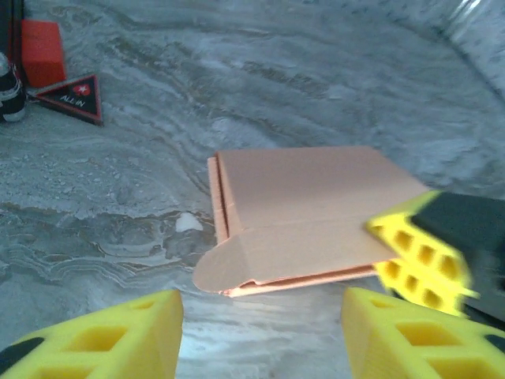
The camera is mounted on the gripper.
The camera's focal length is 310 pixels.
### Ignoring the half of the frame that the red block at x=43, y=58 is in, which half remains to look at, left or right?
Right

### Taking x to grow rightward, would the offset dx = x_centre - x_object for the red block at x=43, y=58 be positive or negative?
Positive

